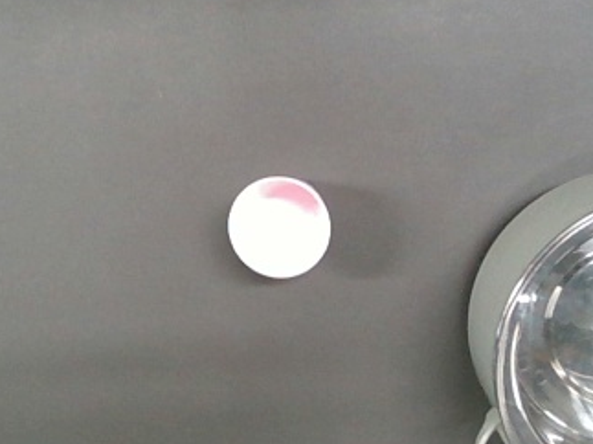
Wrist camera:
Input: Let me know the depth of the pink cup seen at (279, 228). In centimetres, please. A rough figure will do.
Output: Approx. 60 cm
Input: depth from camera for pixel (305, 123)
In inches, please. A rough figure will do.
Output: Approx. 24 in
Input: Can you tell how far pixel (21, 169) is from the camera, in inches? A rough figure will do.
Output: Approx. 25 in
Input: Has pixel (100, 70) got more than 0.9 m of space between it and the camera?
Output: No
